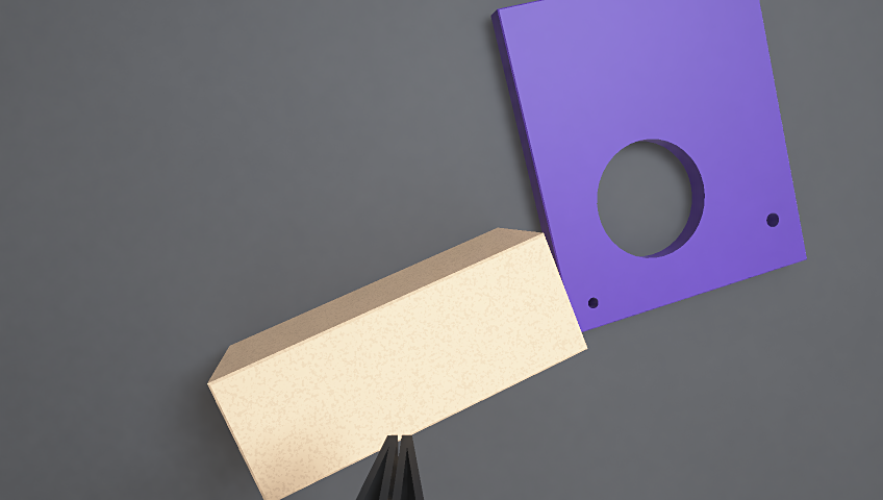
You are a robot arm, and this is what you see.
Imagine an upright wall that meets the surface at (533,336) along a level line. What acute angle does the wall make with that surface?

approx. 90 degrees

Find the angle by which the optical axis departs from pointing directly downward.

approx. 13 degrees

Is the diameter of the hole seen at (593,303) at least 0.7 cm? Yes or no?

no

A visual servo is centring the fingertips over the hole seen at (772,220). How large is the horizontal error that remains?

approx. 17.8 cm

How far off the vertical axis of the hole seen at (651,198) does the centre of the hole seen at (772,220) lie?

approx. 5.7 cm

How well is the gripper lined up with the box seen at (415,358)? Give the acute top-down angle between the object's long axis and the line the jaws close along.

approx. 22 degrees

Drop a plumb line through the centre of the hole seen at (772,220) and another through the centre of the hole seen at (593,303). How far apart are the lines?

approx. 8.6 cm

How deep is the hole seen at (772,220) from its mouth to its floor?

approx. 0.6 cm

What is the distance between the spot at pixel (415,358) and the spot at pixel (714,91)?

approx. 16.4 cm

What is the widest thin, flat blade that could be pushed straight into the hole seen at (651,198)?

approx. 4.7 cm

